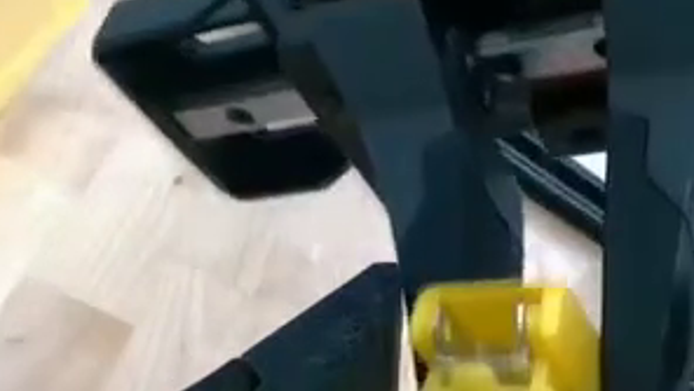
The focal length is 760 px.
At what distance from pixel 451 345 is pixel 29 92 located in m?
0.359

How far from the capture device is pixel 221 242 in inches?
16.01

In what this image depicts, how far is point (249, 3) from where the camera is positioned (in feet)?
0.508

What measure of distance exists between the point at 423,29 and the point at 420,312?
5.5cm

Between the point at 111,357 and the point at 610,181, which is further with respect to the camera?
the point at 111,357

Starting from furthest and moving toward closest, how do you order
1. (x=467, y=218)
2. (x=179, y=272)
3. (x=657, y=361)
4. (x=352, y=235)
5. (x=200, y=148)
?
(x=352, y=235)
(x=179, y=272)
(x=200, y=148)
(x=467, y=218)
(x=657, y=361)

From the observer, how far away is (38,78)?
40.9cm

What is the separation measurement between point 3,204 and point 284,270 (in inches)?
5.33

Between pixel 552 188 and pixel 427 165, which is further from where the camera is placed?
pixel 552 188

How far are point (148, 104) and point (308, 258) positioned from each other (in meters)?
0.269

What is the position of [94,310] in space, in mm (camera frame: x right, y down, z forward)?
(-103, 48, 344)

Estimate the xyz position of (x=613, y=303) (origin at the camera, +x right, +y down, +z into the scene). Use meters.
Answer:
(0.035, 0.014, 0.096)

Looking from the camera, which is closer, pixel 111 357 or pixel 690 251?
pixel 690 251

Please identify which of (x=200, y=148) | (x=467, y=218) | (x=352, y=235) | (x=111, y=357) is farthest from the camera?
(x=352, y=235)

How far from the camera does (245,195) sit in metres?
0.192

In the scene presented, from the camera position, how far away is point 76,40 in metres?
0.440

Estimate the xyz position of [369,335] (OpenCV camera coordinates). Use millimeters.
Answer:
(3, 16, 86)

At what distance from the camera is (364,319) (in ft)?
0.287

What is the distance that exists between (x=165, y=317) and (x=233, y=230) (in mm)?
70

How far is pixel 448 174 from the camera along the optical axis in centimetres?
11.7

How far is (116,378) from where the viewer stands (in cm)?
32.9

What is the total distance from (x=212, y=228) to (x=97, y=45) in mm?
251

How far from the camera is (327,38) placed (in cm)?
13.4
